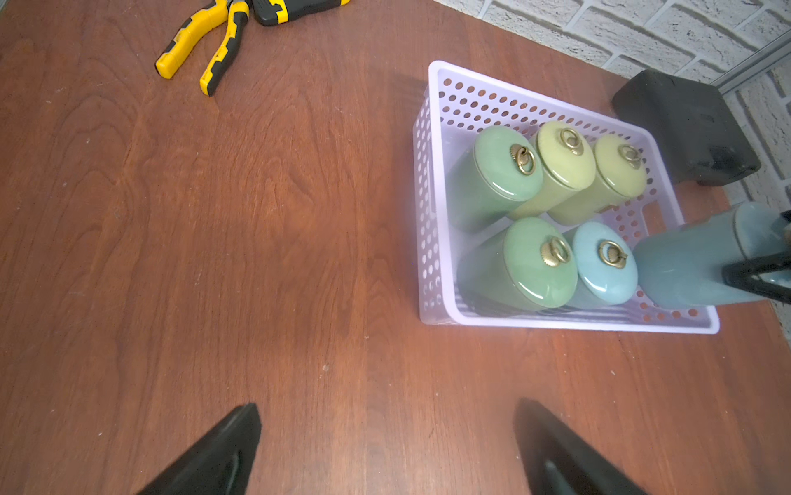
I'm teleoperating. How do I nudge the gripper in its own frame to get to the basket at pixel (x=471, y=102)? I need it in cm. 10.0 cm right; 8.8 cm up; 32.0 cm forward
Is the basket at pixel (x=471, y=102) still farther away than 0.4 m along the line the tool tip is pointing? nope
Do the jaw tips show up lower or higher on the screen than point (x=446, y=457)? higher
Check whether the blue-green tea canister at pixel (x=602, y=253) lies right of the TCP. yep
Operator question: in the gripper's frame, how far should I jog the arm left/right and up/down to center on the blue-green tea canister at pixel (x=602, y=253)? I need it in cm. 20.0 cm right; 3.0 cm down
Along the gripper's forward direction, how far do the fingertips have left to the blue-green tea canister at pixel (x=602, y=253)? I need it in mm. 169 mm
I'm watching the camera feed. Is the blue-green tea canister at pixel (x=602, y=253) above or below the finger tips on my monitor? above
